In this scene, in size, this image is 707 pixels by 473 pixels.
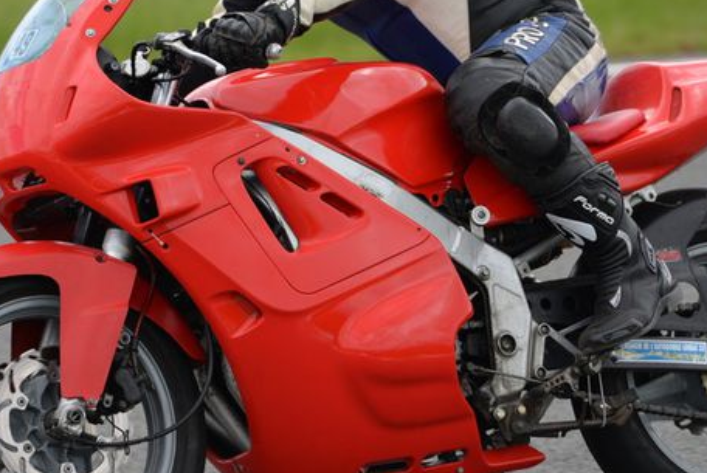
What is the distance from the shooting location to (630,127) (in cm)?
1037

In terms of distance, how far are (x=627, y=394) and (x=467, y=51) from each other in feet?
2.90

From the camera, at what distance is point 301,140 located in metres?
9.67

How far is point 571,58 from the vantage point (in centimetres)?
1020

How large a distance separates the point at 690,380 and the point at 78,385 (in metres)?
1.82

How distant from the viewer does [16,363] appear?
376 inches

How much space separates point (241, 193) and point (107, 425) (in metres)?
0.59

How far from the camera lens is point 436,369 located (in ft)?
31.6

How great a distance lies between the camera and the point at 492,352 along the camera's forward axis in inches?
393

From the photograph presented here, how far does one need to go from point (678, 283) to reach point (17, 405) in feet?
5.93

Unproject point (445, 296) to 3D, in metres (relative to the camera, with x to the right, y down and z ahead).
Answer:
(0.20, 0.13, 9.72)

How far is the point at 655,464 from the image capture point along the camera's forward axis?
1031cm

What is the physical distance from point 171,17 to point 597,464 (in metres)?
15.2

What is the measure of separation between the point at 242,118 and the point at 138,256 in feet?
1.30

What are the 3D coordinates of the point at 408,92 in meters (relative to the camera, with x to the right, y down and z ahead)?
(0.12, -0.32, 9.87)

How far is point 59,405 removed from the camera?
9.42 m

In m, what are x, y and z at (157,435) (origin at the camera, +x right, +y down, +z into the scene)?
(-0.43, 0.44, 9.65)

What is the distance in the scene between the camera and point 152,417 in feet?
32.0
